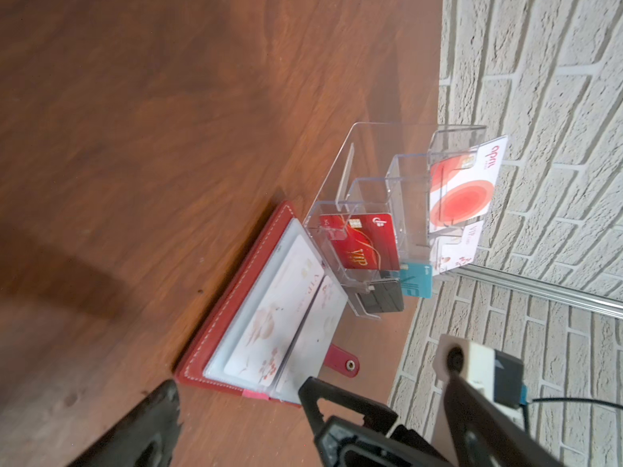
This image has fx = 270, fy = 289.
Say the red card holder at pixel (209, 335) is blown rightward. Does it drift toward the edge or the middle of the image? The middle.
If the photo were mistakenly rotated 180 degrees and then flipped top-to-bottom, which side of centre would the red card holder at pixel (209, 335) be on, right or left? Right.
